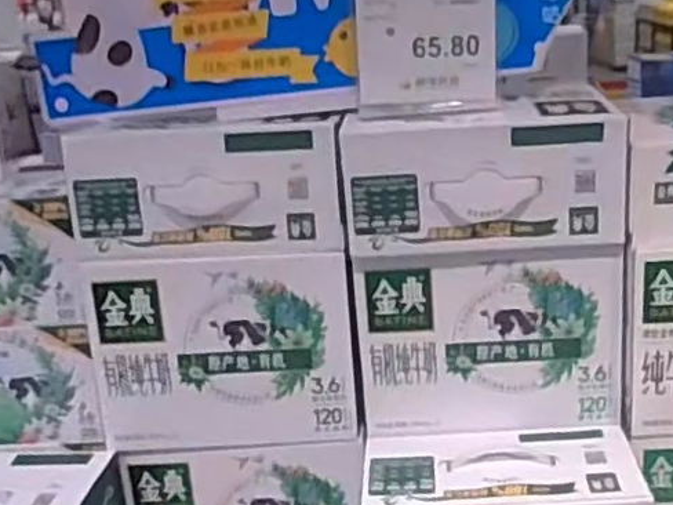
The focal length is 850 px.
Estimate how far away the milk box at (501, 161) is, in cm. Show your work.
Endpoints: (341, 176), (627, 165)
Real size ≈ 31.8 cm
Apparent size = sqrt((627 - 341)^2 + (176 - 165)^2) = 286 px
Distance = focal length * real size / apparent size = 850 * 31.8 / 286 = 94.5 cm
